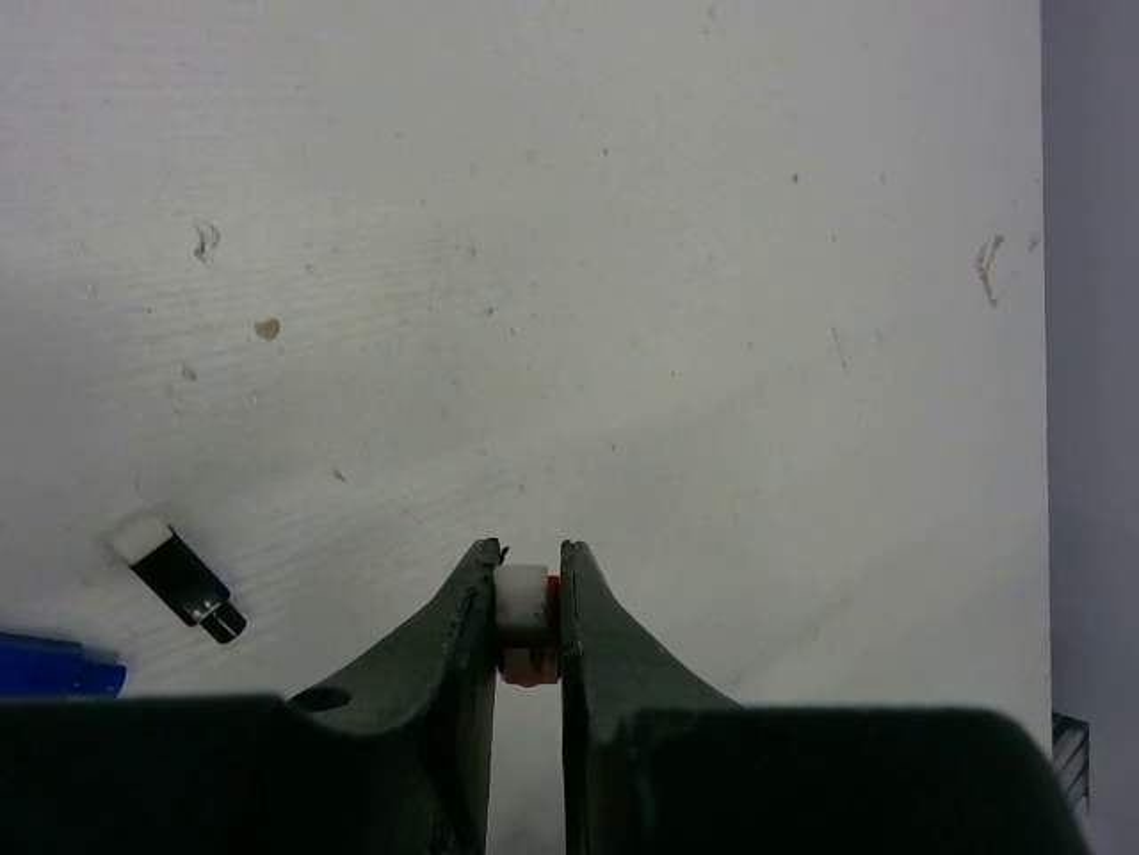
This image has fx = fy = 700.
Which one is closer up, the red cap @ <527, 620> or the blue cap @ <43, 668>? red cap
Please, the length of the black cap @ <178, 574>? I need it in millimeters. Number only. 41
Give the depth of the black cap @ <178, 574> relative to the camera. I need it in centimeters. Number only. 17.7
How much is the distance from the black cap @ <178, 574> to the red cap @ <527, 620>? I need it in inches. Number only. 4.4
